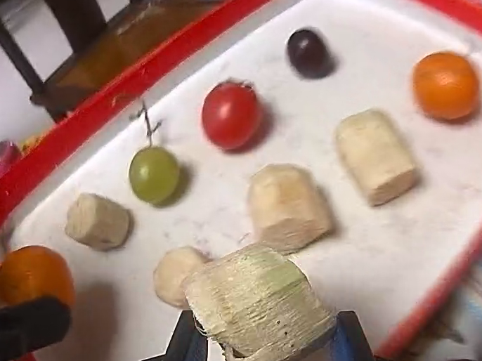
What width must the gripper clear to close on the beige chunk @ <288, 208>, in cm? Maybe 2.9 cm.
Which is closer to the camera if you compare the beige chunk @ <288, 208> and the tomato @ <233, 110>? That's the beige chunk.
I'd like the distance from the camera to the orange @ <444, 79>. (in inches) Close to 7.2 in.
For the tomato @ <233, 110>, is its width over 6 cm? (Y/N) N.
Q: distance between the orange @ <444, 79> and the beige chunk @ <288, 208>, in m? I get 0.098 m.
